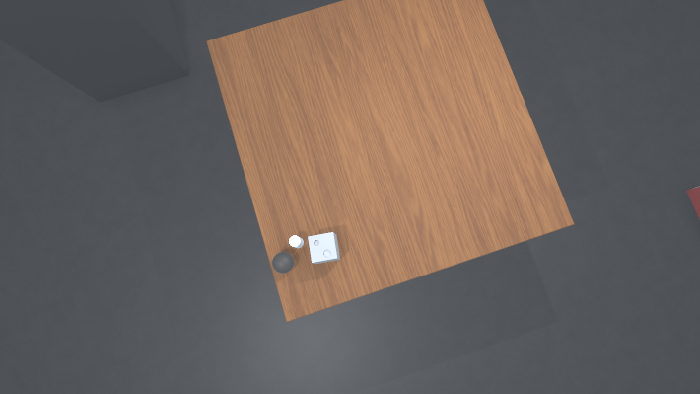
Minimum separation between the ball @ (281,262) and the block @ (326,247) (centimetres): 5.3
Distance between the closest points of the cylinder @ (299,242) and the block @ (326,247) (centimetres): 2.5
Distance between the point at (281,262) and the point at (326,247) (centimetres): 12.5
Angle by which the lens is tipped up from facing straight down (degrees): 12
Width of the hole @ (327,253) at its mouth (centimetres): 2.0
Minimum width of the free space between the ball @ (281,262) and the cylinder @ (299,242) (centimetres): 2.0
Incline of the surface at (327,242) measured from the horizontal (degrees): 0
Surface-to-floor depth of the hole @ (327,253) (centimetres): 0.5
